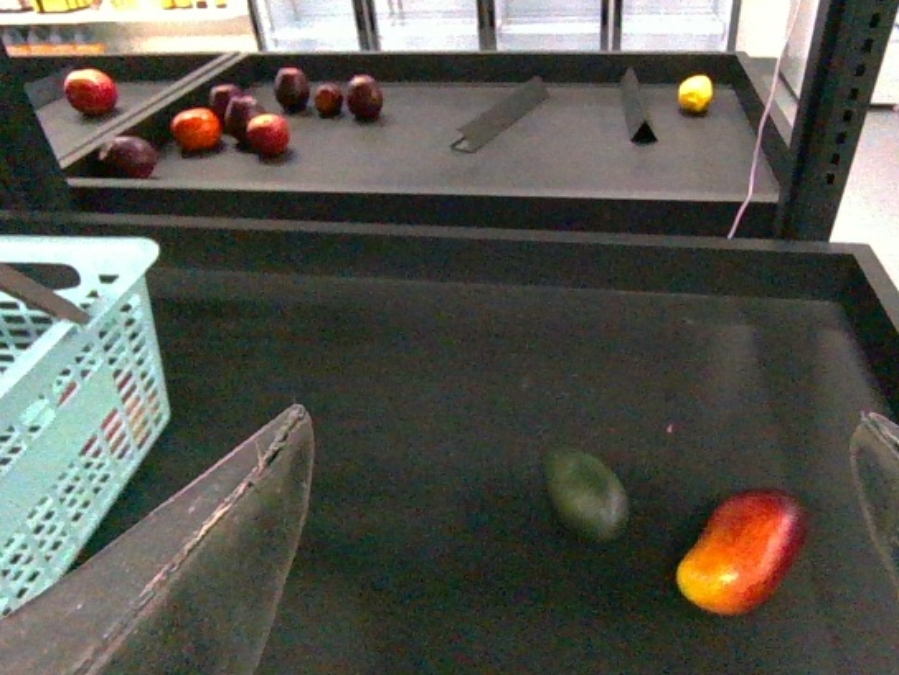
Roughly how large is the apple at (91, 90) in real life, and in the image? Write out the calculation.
Real size ≈ 10.2 cm
Opposite edges: (91, 70), (91, 116)
Size in pixels = 116 - 70 = 46 px
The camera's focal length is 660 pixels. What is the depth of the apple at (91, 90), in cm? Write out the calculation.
Depth = focal length × real size / size in pixels = 660 × 10.2 / 46 = 146.3 cm
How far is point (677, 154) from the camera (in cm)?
116.5
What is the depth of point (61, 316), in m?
0.467
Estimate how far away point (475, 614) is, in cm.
48.3
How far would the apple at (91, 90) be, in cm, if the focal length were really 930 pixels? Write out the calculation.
Depth = focal length × real size / size in pixels = 930 × 10.2 / 46 = 206.2 cm
